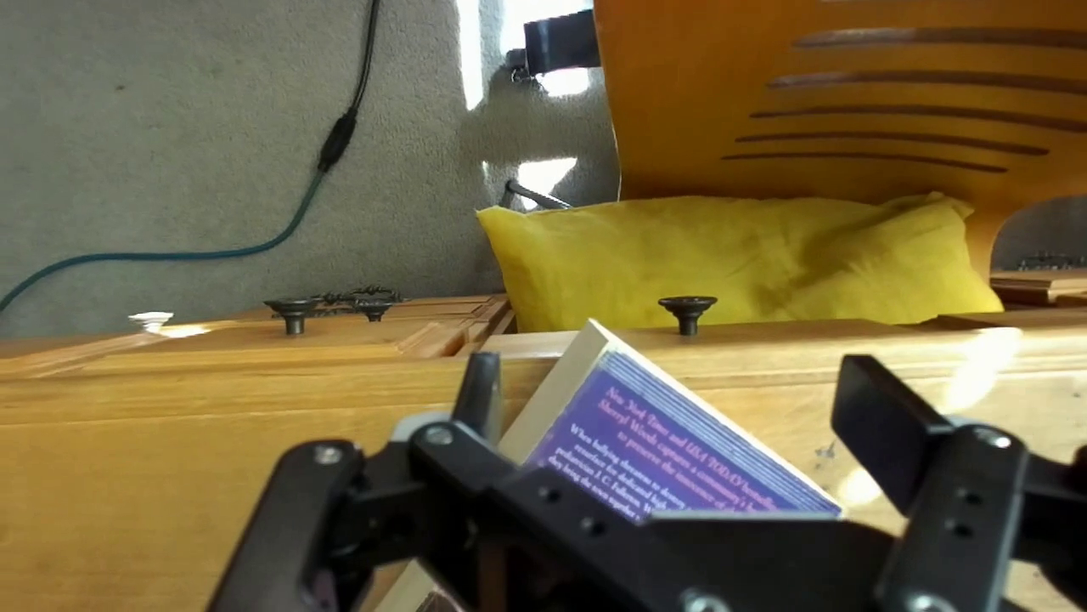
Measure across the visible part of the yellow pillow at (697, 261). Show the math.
True span ≈ 38.6 cm
Opposite edges: (499, 266), (969, 256)
Apparent span = √((969 - 499)² + (266 - 256)²) = 470 px
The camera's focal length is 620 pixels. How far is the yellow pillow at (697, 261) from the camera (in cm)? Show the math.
Depth = focal length · true span / apparent span = 620 · 38.6 / 470 = 50.9 cm
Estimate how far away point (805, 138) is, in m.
0.43
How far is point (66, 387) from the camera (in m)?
0.25
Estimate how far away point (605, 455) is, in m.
0.21
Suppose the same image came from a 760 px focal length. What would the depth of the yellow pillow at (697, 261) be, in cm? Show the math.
Depth = focal length · true span / apparent span = 760 · 38.6 / 470 = 62.4 cm
